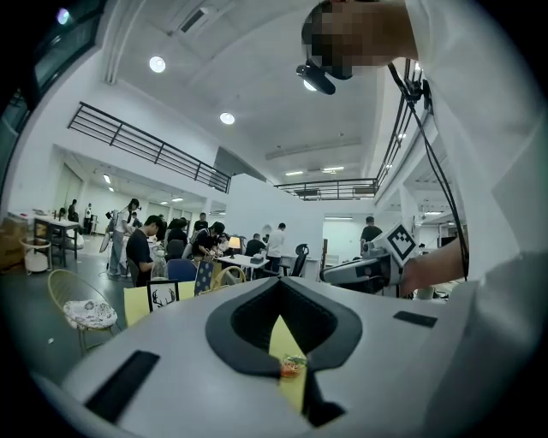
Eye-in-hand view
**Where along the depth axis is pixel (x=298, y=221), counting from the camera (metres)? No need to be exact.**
Close to 3.66 metres.

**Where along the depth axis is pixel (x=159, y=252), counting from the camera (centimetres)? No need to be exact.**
Its depth is about 49 centimetres.

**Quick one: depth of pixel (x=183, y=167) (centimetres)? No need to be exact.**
Approximately 379 centimetres.

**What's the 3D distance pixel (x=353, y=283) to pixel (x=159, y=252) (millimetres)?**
Best guess: 768 millimetres.

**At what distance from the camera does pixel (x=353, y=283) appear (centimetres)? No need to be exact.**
Maybe 22 centimetres.

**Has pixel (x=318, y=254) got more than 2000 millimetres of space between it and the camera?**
yes

